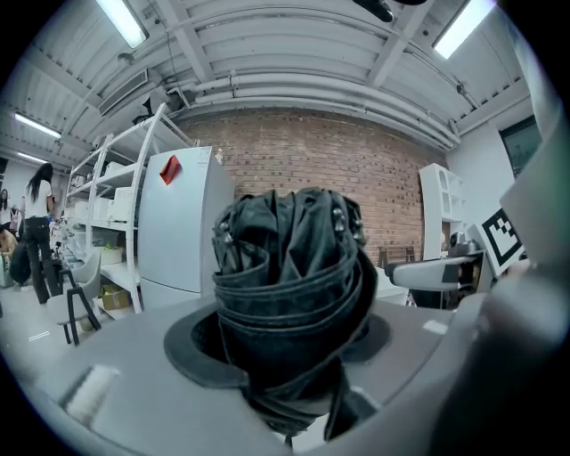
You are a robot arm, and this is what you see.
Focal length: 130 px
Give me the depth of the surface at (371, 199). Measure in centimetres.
133cm.
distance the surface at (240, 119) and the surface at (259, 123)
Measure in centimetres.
25cm.
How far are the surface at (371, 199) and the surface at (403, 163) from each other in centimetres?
87cm.
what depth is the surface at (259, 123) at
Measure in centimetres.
133cm.
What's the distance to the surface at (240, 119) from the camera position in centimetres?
133cm.
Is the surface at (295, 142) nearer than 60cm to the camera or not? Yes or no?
No.
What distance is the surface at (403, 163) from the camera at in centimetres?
139cm.
